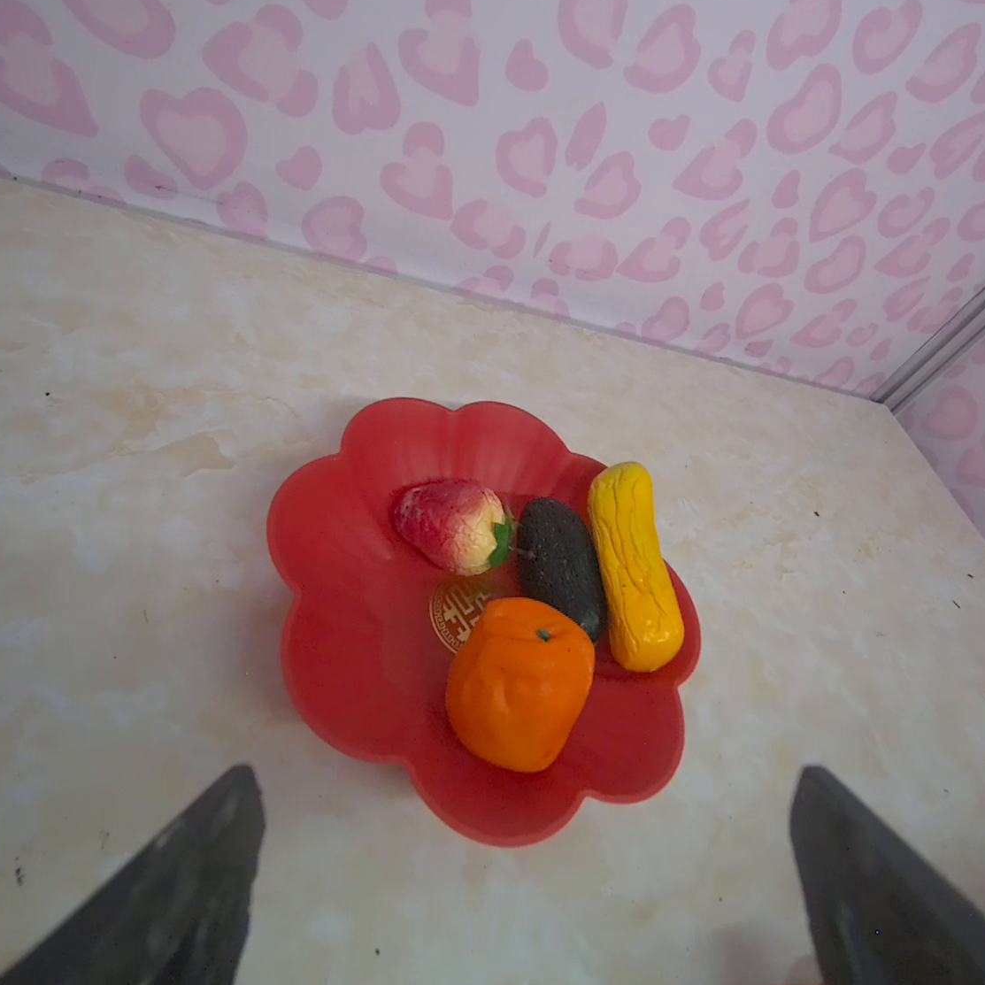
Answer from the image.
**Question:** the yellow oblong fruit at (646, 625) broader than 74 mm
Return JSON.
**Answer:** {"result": false}

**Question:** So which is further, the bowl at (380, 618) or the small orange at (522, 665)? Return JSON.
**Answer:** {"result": "bowl"}

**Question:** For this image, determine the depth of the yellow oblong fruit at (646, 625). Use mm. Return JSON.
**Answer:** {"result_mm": 339}

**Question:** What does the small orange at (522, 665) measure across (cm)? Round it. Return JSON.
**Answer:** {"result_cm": 6}

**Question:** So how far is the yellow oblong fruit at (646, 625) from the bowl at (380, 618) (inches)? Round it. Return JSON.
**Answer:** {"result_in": 6}

